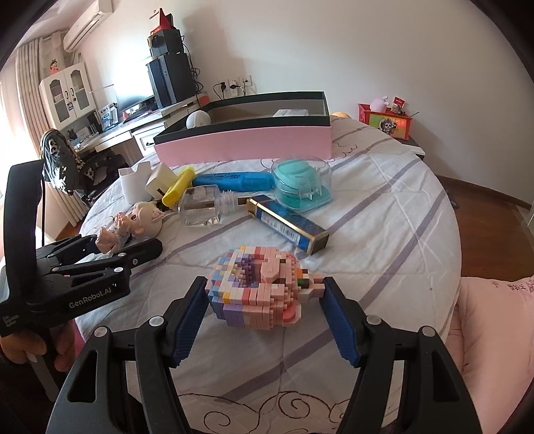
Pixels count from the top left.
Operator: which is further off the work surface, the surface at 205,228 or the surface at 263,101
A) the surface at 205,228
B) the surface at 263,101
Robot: B)
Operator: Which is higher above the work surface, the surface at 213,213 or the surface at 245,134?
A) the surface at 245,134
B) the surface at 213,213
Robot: A)
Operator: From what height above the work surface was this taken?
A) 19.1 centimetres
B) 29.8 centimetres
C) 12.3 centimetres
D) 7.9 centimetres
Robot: C)
